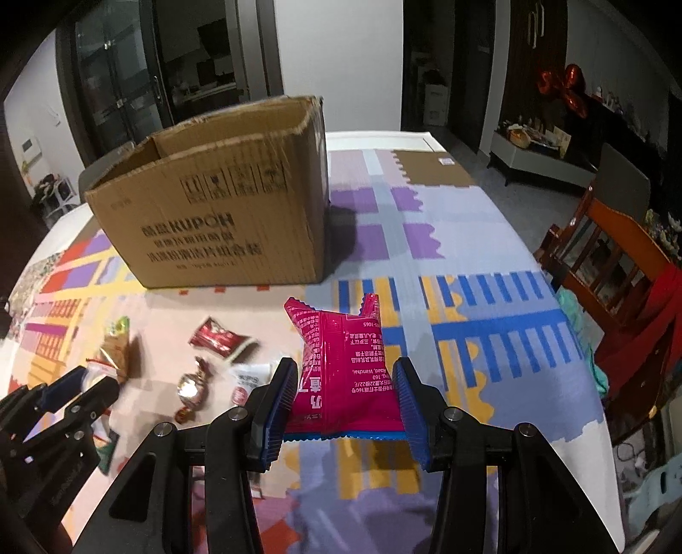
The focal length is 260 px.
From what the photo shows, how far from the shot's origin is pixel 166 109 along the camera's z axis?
3.254 feet

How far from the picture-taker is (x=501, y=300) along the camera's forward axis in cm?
23.5

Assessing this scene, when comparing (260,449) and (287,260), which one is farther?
(287,260)

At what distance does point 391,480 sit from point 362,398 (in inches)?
4.22

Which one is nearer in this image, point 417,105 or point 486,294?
point 486,294

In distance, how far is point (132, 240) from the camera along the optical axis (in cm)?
19.7

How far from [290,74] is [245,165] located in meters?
1.27

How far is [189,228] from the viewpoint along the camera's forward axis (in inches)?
7.52

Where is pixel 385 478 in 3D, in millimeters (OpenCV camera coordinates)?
(28, 129, 149)

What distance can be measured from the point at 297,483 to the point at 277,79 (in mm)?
1461

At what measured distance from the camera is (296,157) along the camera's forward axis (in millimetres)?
151

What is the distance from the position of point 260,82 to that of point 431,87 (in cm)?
250.3

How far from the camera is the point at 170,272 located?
0.24m

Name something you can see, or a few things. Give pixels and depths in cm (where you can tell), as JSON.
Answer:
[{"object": "wooden chair", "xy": [618, 264]}, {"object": "magenta snack packet", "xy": [341, 362], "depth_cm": 10.0}]

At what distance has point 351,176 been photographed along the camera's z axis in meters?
0.40

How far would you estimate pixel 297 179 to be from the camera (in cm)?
16.3

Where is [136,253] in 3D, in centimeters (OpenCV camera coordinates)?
(-22.2, -4.2, 21.2)

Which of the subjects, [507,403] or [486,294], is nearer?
[507,403]
